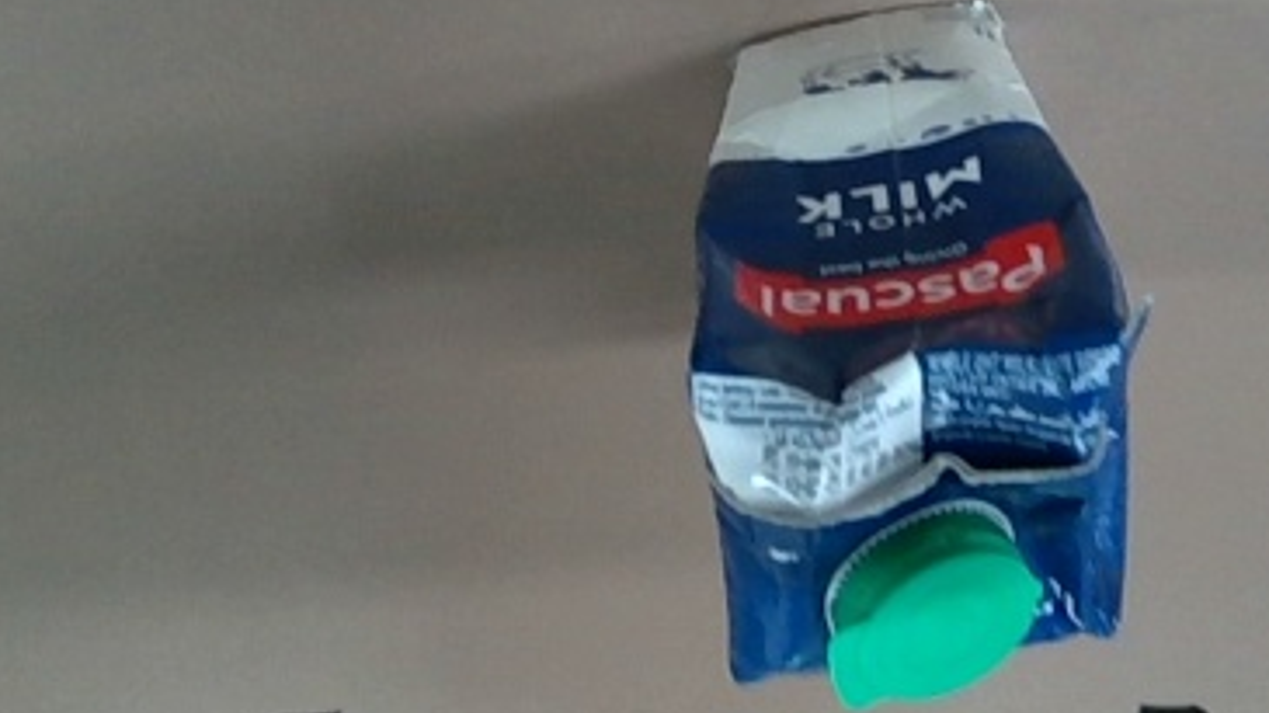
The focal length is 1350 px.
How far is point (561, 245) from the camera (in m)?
0.393
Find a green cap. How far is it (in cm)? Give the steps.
Location: (933, 603)
Opposite edges: (829, 657), (1021, 560)
Size in pixels = sqrt((1021 - 829)^2 + (657 - 560)^2) = 215 px
Physical size: about 3.2 cm
Distance = focal length * physical size / size in pixels = 1350 * 3.2 / 215 = 20.1 cm
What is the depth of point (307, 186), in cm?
38.4
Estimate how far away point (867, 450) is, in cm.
18.9
